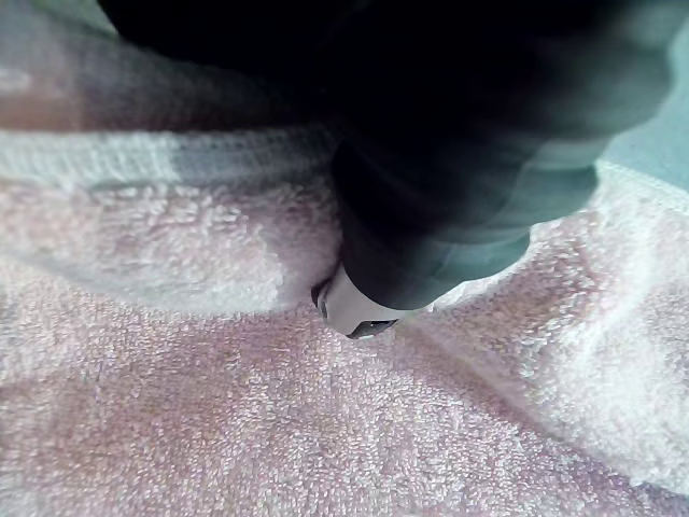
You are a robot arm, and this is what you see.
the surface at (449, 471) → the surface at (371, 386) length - 1.9 in
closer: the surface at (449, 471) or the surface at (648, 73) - the surface at (648, 73)
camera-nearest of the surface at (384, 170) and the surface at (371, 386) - the surface at (384, 170)
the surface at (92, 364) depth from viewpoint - 4.9 in
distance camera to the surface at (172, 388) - 4.9 in
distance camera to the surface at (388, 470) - 5.3 in
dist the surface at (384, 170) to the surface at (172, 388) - 4.5 in
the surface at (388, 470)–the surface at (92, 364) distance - 4.8 in
